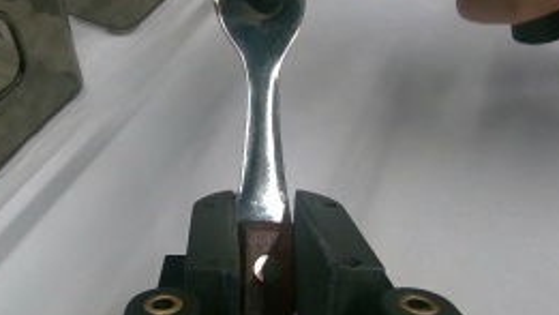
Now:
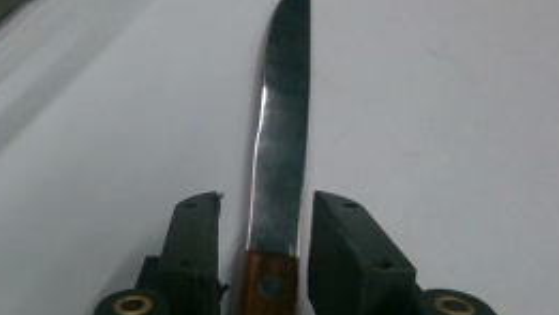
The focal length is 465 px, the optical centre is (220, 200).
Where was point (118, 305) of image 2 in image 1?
on the gripper
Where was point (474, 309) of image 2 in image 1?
on the gripper
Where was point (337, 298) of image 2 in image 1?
on the gripper
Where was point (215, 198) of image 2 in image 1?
on the gripper
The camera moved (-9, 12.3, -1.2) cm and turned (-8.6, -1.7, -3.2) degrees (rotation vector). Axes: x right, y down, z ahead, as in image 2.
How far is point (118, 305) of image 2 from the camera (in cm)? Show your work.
In image 1: it moves with the camera, so can't triangulate
Depth by eye: about 6.7 cm
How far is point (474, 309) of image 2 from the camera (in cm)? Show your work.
In image 1: it moves with the camera, so can't triangulate
Depth by eye: about 6.7 cm
